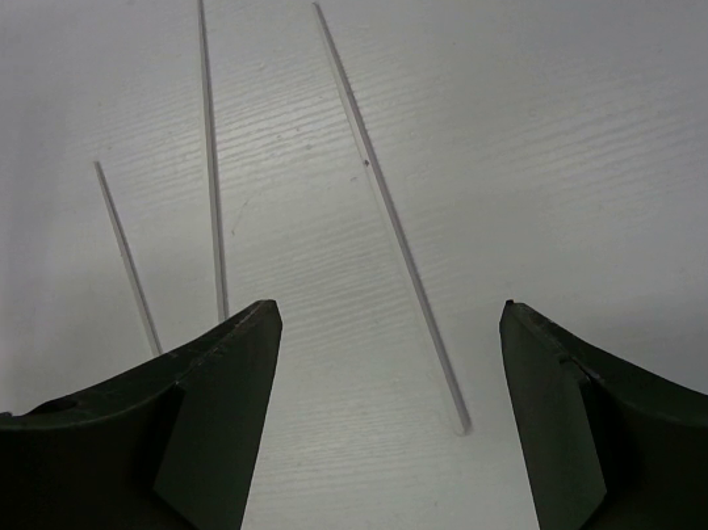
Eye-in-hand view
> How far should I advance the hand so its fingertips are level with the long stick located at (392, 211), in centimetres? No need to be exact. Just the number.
10
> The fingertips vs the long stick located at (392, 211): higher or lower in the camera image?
lower
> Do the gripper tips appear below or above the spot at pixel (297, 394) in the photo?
above
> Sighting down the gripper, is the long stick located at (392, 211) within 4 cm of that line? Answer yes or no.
no
